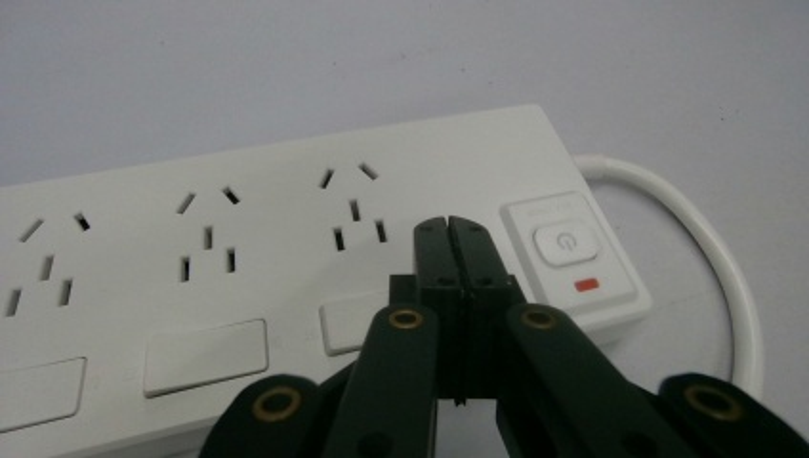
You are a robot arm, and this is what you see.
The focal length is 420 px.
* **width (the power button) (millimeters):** 12
